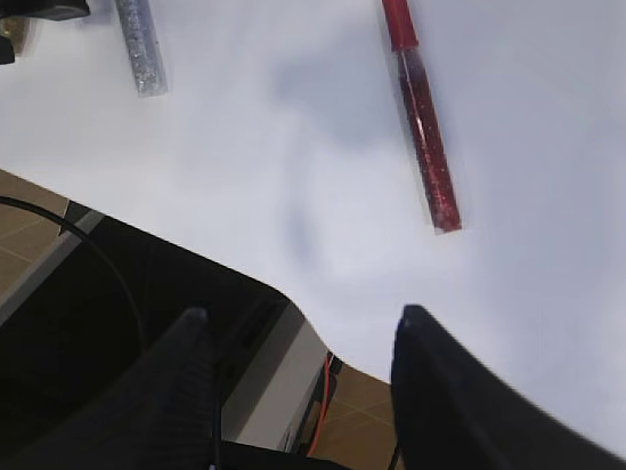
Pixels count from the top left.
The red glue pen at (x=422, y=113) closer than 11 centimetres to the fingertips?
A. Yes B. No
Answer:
B
